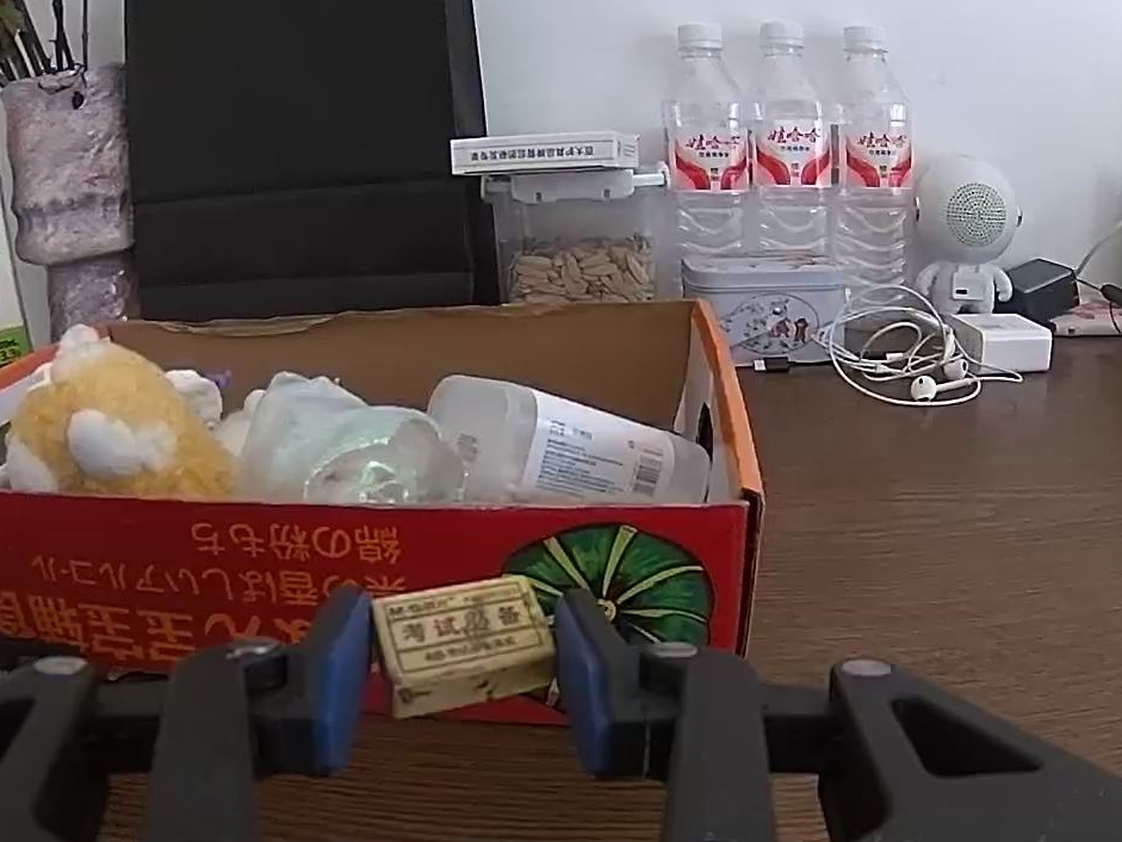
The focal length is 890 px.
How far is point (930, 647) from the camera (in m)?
0.246
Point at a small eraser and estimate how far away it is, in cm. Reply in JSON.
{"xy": [463, 643], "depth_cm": 12.4}
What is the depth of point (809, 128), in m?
0.571
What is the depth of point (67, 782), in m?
0.071
